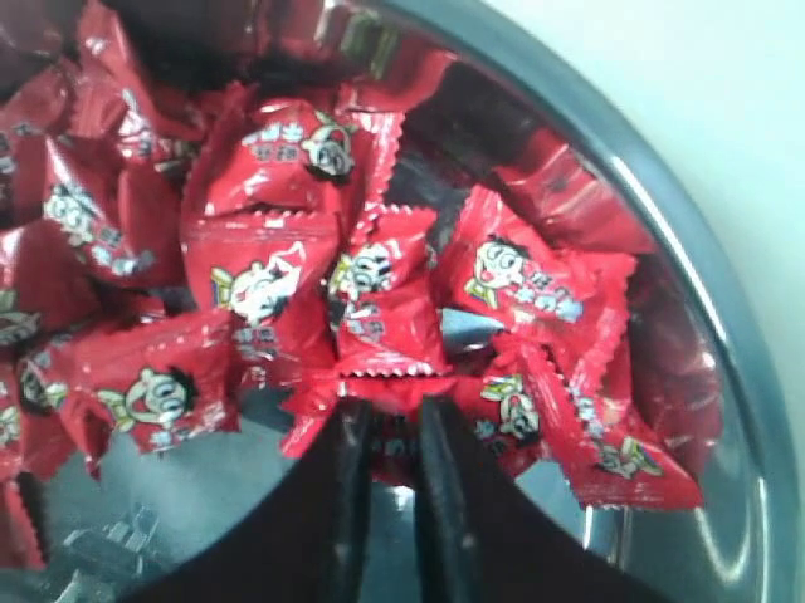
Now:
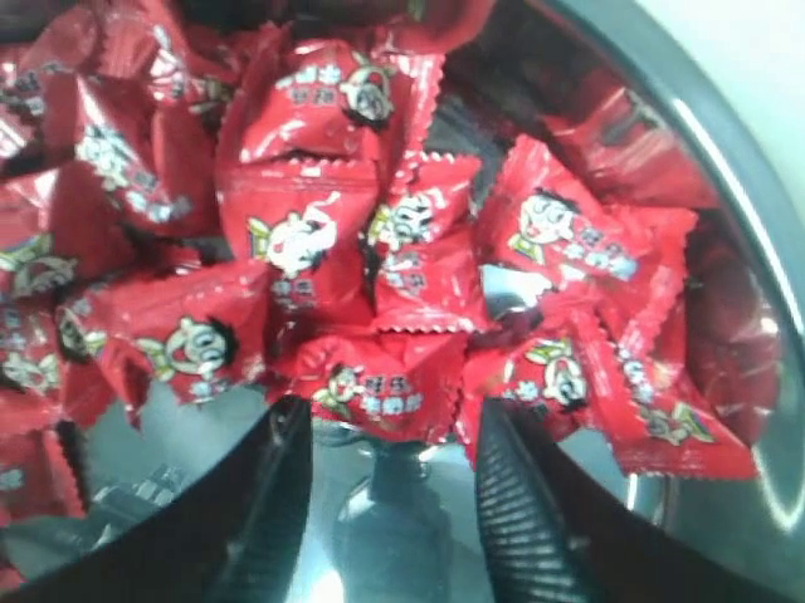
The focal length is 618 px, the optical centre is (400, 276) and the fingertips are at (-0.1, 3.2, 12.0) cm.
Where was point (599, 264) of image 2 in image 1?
[547, 307]
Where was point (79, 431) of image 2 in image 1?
[39, 482]
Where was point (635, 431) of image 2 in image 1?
[589, 465]
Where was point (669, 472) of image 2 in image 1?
[624, 505]
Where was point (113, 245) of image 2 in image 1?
[77, 298]
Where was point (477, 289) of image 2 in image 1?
[435, 333]
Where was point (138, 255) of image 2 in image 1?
[101, 308]
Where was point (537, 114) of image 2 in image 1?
[492, 167]
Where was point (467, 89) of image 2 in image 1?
[426, 144]
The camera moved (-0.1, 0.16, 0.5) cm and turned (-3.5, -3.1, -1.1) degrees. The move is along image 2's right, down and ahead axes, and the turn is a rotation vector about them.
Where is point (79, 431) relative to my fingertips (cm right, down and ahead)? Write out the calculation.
Match in image 1: (39, 482)
Lens distortion: small
Corrected for the turn = (39, 482) rotated by (3.5, 3.1, 1.1) degrees = (85, 429)
Parallax in x = 85 - 79 = 6 px, too small to triangulate
Depth by eye: about 14.3 cm
Right of the camera: about -7.3 cm
Down from the camera: about 3.5 cm
Offset = (right, down, depth) - fingertips = (-7.3, 3.5, 14.3) - (-0.1, 3.2, 12.0) = (-7.2, 0.3, 2.3) cm
Between the fingers? no
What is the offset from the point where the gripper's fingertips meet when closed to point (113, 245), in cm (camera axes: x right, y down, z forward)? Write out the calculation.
Match in image 1: (77, 298)
Lens distortion: small
Corrected for the turn = (77, 298) rotated by (3.5, 3.1, 1.1) degrees = (118, 254)
Parallax in y = 254 - 245 = 9 px, too small to triangulate
Depth by eye: about 12.3 cm
Right of the camera = (x - centre x) * depth / focal length = (113 - 400) * 12.3 / 618 = -5.7 cm
Down from the camera = (y - centre y) * depth / focal length = (245 - 276) * 12.3 / 618 = -0.6 cm
Offset = (right, down, depth) - fingertips = (-5.7, -0.6, 12.3) - (-0.1, 3.2, 12.0) = (-5.6, -3.8, 0.3) cm
Between the fingers? no
